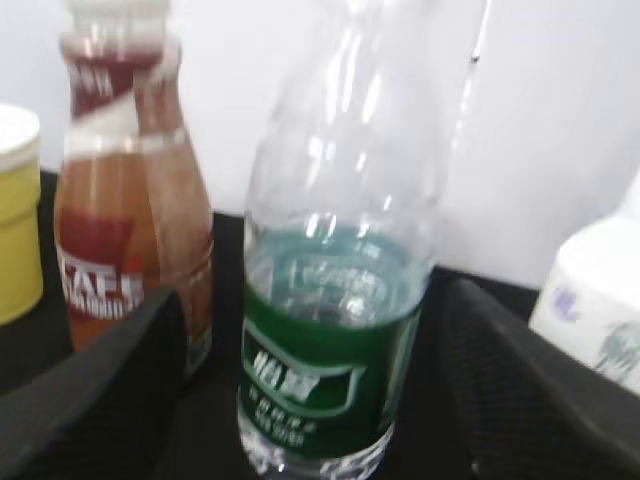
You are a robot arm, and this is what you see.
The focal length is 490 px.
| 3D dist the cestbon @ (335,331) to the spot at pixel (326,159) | 199 mm |
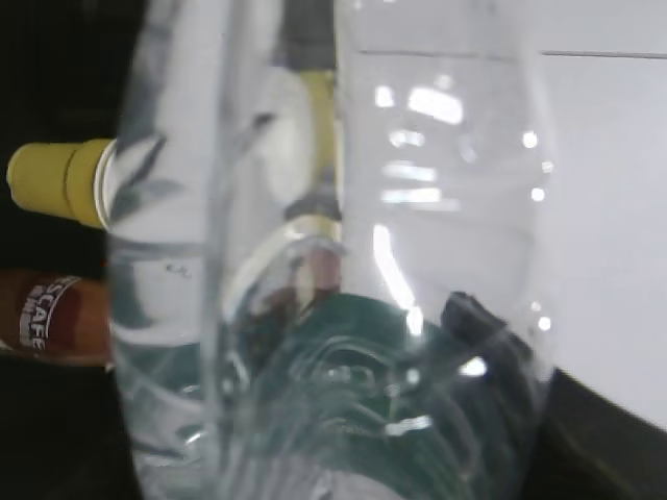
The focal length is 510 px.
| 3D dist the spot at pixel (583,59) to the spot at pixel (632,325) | 213 mm |
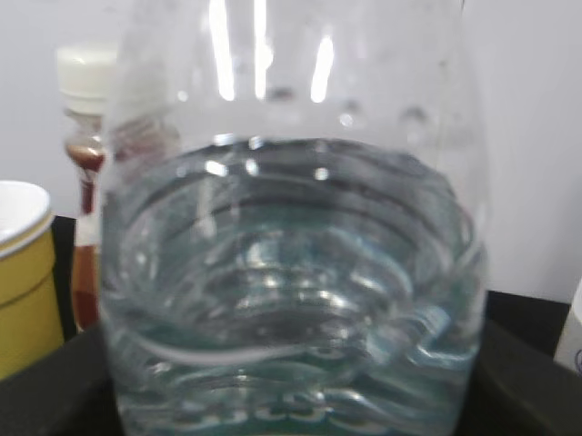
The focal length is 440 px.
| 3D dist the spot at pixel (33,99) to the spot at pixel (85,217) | 234 mm |
